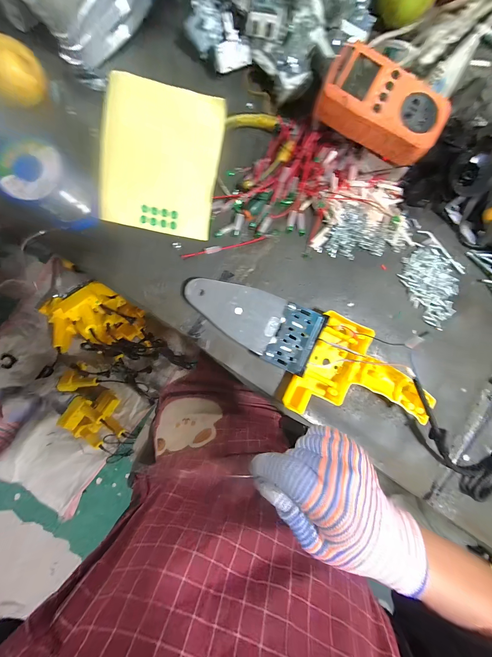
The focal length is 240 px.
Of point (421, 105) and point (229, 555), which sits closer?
point (229, 555)

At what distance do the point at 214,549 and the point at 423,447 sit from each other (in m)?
0.29

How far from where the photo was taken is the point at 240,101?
0.31 m

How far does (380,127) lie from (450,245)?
17.8 centimetres

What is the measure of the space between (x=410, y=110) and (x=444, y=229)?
5.92 inches

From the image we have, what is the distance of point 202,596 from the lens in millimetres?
168

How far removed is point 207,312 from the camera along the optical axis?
11.35 inches

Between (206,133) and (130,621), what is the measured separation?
42.5 cm

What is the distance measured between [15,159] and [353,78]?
34.1cm

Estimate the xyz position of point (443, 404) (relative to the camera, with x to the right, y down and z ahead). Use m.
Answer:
(0.266, 0.102, 0.323)

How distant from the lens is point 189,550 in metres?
0.18

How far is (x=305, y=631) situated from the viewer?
16.2 centimetres

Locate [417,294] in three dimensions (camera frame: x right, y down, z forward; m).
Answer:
(0.224, -0.045, 0.313)

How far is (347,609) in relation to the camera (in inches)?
7.02

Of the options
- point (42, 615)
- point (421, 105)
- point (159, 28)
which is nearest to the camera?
point (42, 615)

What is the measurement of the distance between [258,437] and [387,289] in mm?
269

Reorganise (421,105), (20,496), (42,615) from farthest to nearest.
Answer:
(20,496), (421,105), (42,615)

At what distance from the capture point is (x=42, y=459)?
1.01 metres

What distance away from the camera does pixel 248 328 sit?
11.05 inches

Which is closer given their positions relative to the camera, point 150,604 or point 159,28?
point 150,604

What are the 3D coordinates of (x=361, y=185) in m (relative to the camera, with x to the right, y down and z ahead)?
(0.140, -0.173, 0.291)

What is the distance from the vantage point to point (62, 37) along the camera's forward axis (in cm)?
25.6

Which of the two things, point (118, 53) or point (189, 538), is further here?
point (118, 53)
